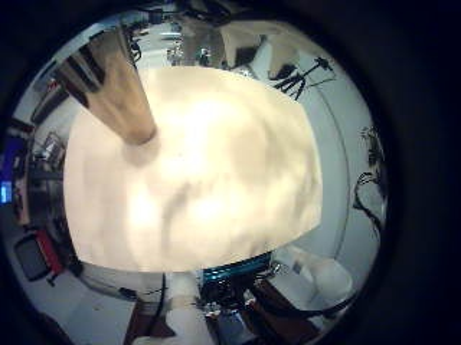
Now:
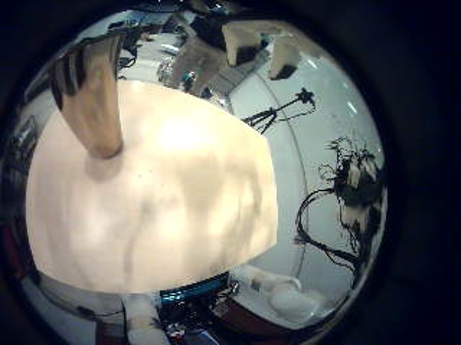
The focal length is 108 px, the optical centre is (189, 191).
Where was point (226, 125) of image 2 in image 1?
[256, 94]
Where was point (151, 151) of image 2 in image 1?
[184, 131]
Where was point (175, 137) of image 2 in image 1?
[205, 113]
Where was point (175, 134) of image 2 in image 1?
[204, 110]
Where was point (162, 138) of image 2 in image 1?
[192, 117]
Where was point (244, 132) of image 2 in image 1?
[276, 101]
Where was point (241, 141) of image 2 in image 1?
[275, 109]
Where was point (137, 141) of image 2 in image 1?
[168, 124]
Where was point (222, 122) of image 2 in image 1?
[251, 91]
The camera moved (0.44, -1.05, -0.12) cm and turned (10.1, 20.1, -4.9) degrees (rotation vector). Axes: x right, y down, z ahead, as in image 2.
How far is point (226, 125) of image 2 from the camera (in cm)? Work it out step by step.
In image 1: (256, 94)
Lens distortion: too large to triangulate
Depth: about 46.3 cm
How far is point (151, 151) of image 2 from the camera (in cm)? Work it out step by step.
In image 1: (184, 131)
Lens distortion: too large to triangulate
Depth: about 28.7 cm
